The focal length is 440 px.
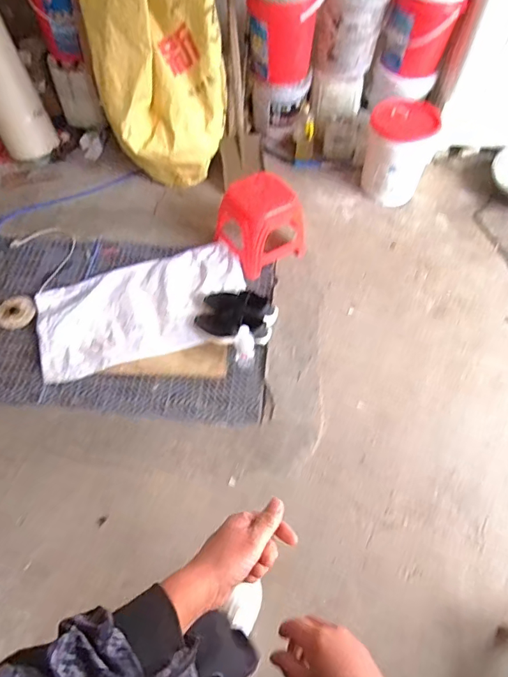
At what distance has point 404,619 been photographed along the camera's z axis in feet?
4.31

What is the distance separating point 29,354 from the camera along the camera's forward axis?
1.73m

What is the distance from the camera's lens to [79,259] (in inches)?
77.41

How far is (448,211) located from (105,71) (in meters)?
1.64

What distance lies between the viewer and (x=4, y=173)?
2.27m

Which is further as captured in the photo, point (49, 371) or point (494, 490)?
point (49, 371)

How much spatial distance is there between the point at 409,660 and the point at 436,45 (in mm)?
2350

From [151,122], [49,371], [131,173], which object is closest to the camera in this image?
[49,371]

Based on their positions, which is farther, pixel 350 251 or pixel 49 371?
pixel 350 251

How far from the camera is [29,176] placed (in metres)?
2.25

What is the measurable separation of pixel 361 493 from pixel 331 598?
33.1 centimetres

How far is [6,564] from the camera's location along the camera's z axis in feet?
4.52

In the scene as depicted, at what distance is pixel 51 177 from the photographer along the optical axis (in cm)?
225.6

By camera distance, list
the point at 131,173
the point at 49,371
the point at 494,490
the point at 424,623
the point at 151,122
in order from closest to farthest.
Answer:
the point at 424,623 → the point at 494,490 → the point at 49,371 → the point at 151,122 → the point at 131,173

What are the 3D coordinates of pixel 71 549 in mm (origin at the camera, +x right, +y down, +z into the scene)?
(-583, 675, 1412)

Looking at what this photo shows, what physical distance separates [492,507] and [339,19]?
1952mm

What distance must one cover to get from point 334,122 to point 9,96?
155.1 centimetres

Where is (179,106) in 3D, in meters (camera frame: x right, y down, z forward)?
(-0.322, -0.996, 1.894)

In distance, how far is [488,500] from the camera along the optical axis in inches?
57.51

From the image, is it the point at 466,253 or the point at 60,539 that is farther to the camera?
the point at 466,253

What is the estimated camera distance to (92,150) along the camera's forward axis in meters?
2.34

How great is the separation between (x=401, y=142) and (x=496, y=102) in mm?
539

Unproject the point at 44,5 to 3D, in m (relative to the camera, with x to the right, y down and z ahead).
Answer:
(-0.877, -1.395, 1.845)
